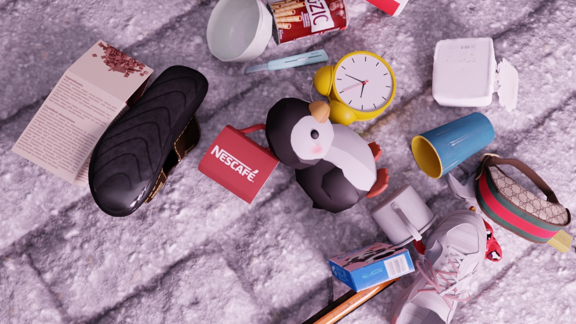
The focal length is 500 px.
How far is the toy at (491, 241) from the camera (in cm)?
82.5
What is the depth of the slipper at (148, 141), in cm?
76.1
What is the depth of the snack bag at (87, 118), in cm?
75.7
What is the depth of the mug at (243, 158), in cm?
77.5
